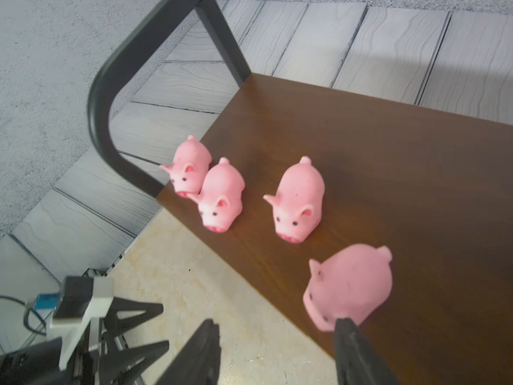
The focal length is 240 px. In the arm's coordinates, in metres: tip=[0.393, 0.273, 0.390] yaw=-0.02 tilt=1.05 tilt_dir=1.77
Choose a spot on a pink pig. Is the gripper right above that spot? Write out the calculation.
Pink pig: at (350, 282)
Spot straight below the gripper: (313, 325)
Error right in the picture ≈ 0.022 m
Error up in the picture ≈ 0.016 m
Picture right, in the arm's axes = (cos(yaw), sin(yaw)) = (cos(-0.02), sin(-0.02)) = (1.000, -0.020)
Picture up, in the arm's axes = (-sin(yaw), cos(yaw)) = (0.020, 1.000)
Move = error right × picture right + error up × picture up = 0.022 × (1.000, -0.020) + 0.016 × (0.020, 1.000) = (0.022, 0.016) m
Target = tip + move = (0.393, 0.273) + (0.022, 0.016) = (0.415, 0.289) m
Distance to move = √(0.022² + 0.016²) = 0.027 m
Lined up (within 0.02 m)? 0.027 ≥ 0.02, so no
